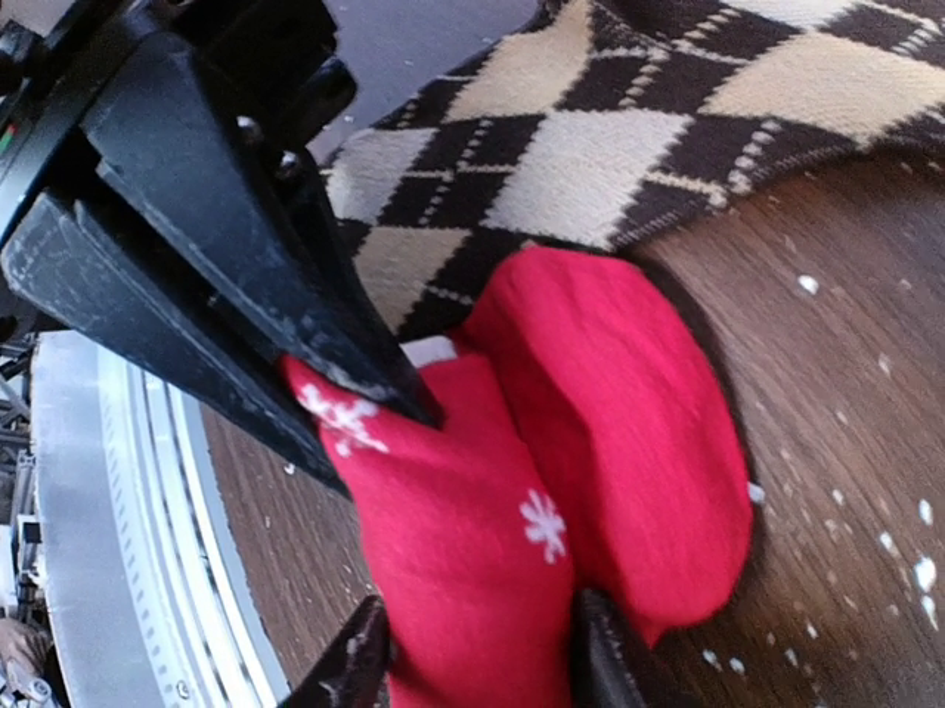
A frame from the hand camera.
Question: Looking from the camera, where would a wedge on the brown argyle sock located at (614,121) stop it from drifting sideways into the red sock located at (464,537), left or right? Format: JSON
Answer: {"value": "left"}

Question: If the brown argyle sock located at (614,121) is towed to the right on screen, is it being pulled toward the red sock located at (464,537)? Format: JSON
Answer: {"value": "no"}

